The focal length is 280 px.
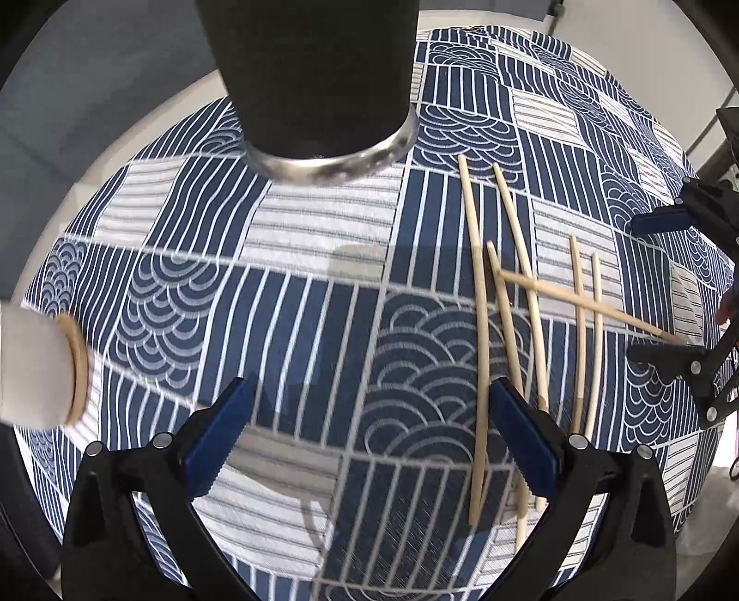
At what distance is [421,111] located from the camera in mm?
165

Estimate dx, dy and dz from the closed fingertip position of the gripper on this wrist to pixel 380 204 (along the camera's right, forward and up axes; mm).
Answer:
(6, 9, 84)

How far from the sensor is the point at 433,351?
0.385ft

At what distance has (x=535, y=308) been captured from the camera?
12.0 centimetres

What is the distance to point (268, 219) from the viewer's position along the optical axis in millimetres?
137

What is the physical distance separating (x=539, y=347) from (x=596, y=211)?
0.118m

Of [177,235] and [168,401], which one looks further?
[177,235]

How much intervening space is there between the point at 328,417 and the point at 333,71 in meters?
0.143

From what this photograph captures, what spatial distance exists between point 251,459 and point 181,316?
0.254 feet

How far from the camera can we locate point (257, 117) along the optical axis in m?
0.112

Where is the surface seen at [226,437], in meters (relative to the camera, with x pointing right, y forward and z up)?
(-0.048, 0.080, -0.046)

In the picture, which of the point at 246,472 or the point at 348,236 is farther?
the point at 348,236

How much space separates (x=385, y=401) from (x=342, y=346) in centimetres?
3.0

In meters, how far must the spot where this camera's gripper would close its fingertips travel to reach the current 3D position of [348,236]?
0.067

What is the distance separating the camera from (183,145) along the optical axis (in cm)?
15.9

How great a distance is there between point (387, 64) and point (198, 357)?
16.2 centimetres

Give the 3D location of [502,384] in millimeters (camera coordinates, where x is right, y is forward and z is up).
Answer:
(53, 100, -33)

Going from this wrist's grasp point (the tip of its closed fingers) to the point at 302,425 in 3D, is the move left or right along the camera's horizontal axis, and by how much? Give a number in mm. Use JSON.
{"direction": "left", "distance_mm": 28}

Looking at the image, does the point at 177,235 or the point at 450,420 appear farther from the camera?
the point at 177,235

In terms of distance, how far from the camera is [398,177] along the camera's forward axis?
0.474 ft

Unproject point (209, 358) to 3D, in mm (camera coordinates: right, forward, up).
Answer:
(-74, 116, -27)

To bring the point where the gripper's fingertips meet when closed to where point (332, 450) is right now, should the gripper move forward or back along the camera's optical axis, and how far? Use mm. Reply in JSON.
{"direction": "back", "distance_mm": 25}

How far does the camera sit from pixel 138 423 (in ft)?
0.340

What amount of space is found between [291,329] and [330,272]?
0.031m

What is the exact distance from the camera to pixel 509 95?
0.581 ft
